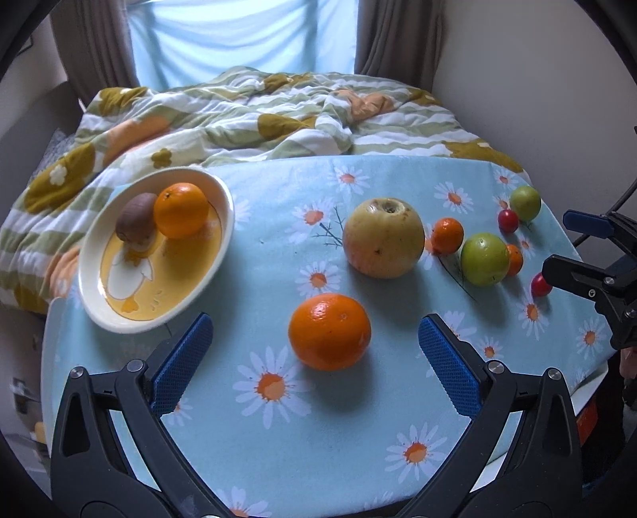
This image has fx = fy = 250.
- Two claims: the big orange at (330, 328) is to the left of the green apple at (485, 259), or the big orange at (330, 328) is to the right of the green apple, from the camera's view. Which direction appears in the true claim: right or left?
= left
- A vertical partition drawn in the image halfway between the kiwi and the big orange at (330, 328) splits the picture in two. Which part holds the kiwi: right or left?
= left
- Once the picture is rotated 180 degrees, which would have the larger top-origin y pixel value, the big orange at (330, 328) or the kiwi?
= the kiwi
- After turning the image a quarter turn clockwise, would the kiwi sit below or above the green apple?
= above
